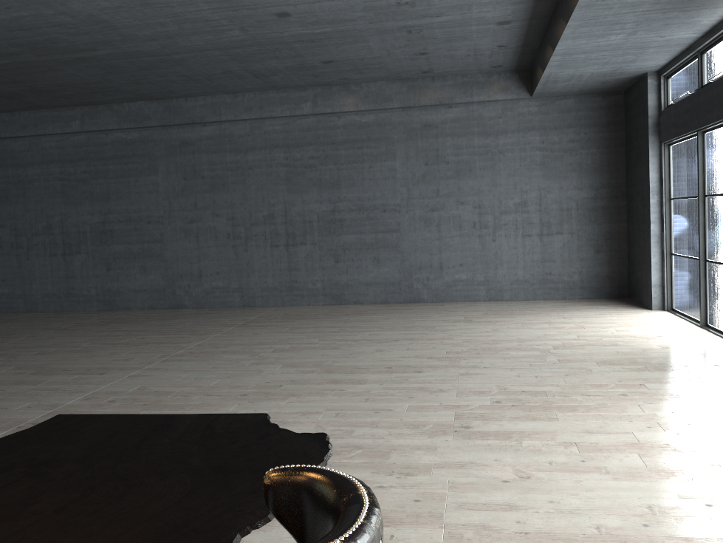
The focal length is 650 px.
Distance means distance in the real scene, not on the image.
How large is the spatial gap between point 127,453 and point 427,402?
4.04 meters

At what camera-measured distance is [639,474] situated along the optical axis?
13.5 feet

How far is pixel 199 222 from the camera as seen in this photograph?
13576mm

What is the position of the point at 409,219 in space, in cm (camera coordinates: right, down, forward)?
(94, -102, 1284)

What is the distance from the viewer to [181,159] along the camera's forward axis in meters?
13.5

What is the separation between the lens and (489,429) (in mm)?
5110

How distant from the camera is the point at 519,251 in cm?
1253

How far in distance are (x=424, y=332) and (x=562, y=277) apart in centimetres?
411

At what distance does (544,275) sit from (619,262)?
1.38 m

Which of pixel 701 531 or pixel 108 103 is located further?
pixel 108 103

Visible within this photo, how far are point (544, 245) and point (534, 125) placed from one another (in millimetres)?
2280

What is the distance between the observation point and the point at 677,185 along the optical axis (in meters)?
9.97

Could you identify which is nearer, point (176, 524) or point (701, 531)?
point (176, 524)

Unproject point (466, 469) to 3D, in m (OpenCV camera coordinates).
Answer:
(0.69, 1.30, 4.33)

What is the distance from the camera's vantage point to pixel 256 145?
13238 mm

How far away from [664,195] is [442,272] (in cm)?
421

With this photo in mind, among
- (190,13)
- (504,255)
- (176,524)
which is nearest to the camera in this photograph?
(176,524)

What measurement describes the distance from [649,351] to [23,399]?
6888 mm

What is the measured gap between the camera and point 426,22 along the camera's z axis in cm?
891

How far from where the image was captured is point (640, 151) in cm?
1099

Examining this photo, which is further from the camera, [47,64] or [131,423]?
[47,64]

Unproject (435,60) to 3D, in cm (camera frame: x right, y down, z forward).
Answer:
(126, -359, 1112)

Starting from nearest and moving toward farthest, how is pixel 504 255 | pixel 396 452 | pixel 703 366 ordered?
pixel 396 452
pixel 703 366
pixel 504 255
